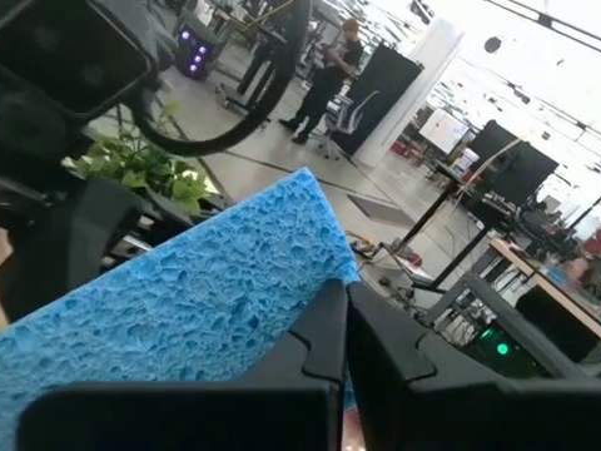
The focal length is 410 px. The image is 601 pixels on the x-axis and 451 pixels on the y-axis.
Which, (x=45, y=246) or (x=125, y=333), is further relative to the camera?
(x=45, y=246)

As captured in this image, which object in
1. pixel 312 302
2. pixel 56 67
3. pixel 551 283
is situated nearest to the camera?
pixel 312 302

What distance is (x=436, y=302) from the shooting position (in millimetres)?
3436

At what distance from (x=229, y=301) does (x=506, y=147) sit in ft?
11.454

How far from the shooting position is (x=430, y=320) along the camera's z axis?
3164 mm

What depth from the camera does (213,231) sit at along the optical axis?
0.107m

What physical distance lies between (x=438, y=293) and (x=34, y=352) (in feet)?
12.267

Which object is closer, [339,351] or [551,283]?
[339,351]

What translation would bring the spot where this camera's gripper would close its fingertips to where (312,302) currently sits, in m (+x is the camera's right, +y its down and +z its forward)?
(-0.009, -0.002, -0.019)

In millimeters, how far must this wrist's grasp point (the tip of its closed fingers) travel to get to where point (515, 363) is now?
2919

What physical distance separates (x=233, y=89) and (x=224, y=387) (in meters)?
5.286

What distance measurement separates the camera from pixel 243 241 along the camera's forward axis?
0.107 m

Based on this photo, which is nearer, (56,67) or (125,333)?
(125,333)

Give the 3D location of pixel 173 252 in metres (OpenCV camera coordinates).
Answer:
(-0.033, 0.007, 0.106)

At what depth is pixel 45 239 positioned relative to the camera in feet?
0.565

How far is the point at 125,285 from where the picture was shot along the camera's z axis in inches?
4.12

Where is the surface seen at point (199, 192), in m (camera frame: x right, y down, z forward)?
(-0.117, -0.038, 0.475)

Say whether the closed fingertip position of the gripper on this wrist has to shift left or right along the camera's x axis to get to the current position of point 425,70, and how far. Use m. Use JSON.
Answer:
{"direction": "right", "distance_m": 1.396}

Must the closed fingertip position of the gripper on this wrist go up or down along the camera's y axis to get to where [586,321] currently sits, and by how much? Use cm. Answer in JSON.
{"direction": "down", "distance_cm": 55.9}

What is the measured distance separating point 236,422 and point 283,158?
4.429 m

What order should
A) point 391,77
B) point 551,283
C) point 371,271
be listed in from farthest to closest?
point 391,77
point 371,271
point 551,283

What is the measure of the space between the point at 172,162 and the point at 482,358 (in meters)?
2.750

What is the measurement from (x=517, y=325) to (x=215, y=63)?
431.2 centimetres

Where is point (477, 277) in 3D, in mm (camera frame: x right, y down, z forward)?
(1295, 380, 2960)

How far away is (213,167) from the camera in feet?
10.828

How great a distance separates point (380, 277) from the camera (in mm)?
3361

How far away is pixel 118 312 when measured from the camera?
0.342ft
